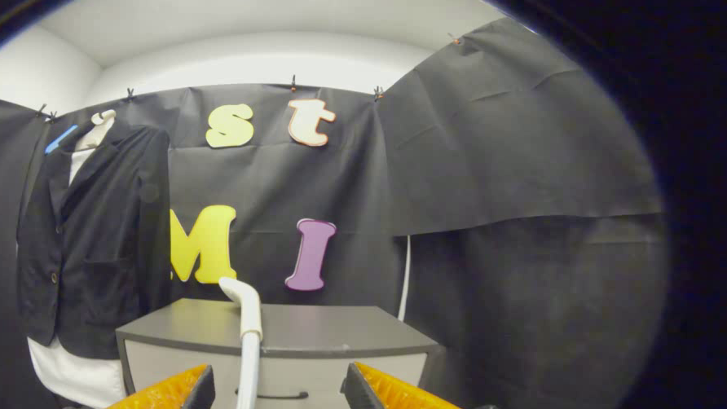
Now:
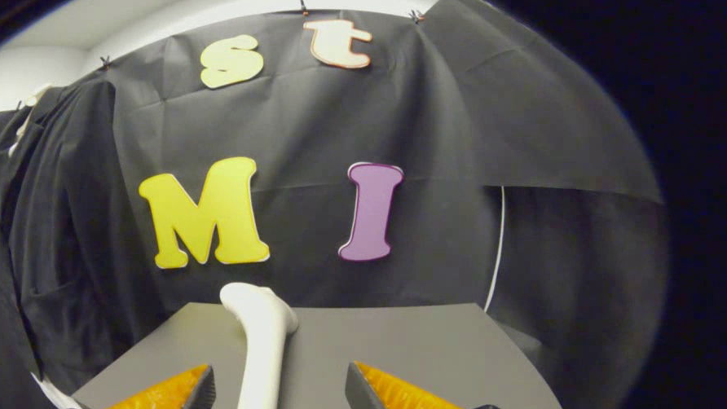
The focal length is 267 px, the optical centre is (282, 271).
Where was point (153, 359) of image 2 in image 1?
[173, 317]
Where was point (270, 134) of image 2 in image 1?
[249, 191]
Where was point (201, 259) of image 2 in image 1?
[183, 277]
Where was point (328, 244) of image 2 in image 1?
[278, 276]
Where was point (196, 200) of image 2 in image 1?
[188, 232]
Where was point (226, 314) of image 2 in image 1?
[221, 303]
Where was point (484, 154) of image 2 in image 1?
[397, 213]
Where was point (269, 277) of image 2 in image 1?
hidden
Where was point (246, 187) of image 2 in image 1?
[226, 228]
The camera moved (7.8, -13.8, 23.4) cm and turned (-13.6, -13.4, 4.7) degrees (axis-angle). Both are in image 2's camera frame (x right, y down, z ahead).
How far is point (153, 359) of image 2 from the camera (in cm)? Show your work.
Same point in image 1: (173, 317)
Lens distortion: too large to triangulate
Estimated depth ≈ 30.3 cm
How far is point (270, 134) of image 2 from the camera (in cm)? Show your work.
Same point in image 1: (249, 191)
Lens distortion: too large to triangulate
Estimated depth ≈ 58.8 cm
